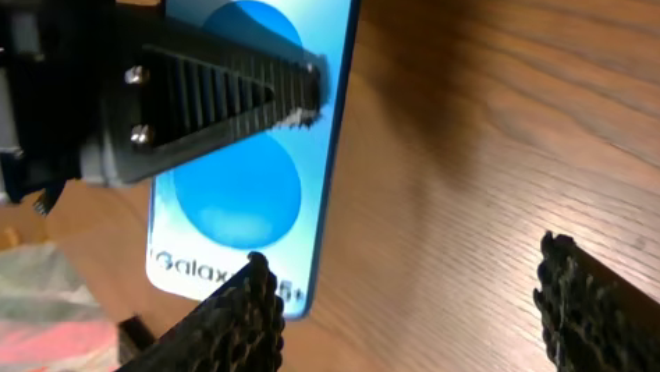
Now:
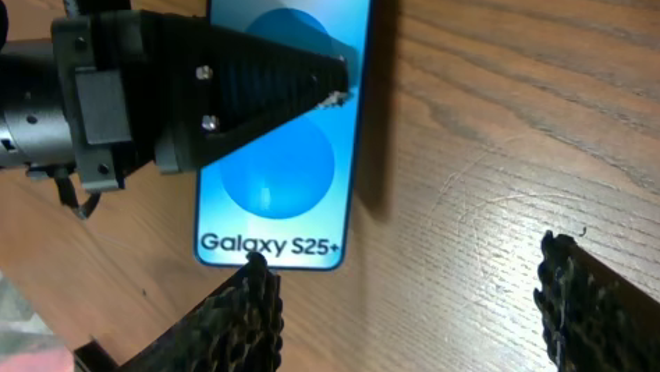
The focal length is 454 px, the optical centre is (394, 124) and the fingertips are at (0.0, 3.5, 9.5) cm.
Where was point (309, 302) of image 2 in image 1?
[347, 295]
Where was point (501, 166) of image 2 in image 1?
[556, 172]
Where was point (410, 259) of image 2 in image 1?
[454, 260]
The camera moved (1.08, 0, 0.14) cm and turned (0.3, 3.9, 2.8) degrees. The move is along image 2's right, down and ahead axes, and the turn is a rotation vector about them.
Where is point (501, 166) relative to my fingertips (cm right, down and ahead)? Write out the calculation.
In image 1: (556, 172)
Lens distortion: small
Without the rotation = (556, 172) rotated by (-0.3, -3.9, -2.8) degrees = (524, 166)
Disparity in x = 524 - 501 = 23 px
Pixels from centre = 524 - 394 = 130 px
Depth = (focal length · move right - pixels from centre · move ahead) / disparity = (454 · 1.08 - 130 · 0.14) / 23 = (490.32 - 18.2) / 23 = 472.12 / 23 = 20.5 cm
Right of the camera = (x - centre x) · depth / focal length = (501 - 394) · 20.5 / 454 = 4.8 cm
Down from the camera = (y - centre y) · depth / focal length = (166 - 124) · 20.5 / 454 = 1.9 cm
Offset = (right, down, depth) - fingertips = (4.8, 1.9, 20.5) - (0.0, 3.5, 9.5) = (4.8, -1.6, 11.0) cm
Between the fingers? no
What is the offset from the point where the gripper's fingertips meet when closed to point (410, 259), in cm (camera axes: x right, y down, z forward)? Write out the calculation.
In image 1: (454, 260)
Lens distortion: small
Without the rotation = (454, 260) rotated by (-0.3, -3.9, -2.8) degrees = (429, 259)
Disparity in x = 429 - 410 = 19 px
Pixels from centre = 429 - 394 = 35 px
Depth = (focal length · move right - pixels from centre · move ahead) / disparity = (454 · 1.08 - 35 · 0.14) / 19 = (490.32 - 4.9) / 19 = 485.42 / 19 = 25.5 cm
Right of the camera = (x - centre x) · depth / focal length = (410 - 394) · 25.5 / 454 = 0.9 cm
Down from the camera = (y - centre y) · depth / focal length = (259 - 124) · 25.5 / 454 = 7.6 cm
Offset = (right, down, depth) - fingertips = (0.9, 7.6, 25.5) - (0.0, 3.5, 9.5) = (0.9, 4.1, 16.0) cm
Between the fingers? no
